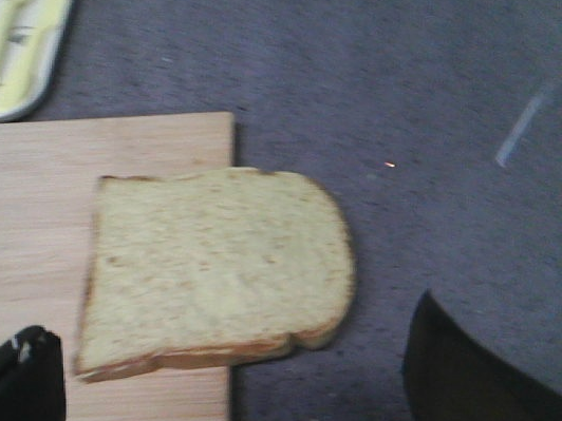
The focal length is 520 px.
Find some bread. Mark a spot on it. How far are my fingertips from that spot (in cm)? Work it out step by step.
Where the fingertips would meet: pixel (233, 359), depth ≈ 11.7 cm
Bread: pixel (222, 266), depth ≈ 28.0 cm
Ahead = object depth - fingertip depth = 28.0 - 11.7 = 16.3 cm
Right of the fingertips ≈ -0.2 cm
Down from the fingertips ≈ -0.5 cm
Distance = √(ahead² + right² + down²) = √(16.3² + (-0.2)² + (-0.5)²) = 16.3 cm
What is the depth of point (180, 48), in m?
0.414
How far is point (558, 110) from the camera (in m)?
0.362
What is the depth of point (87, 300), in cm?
27.5
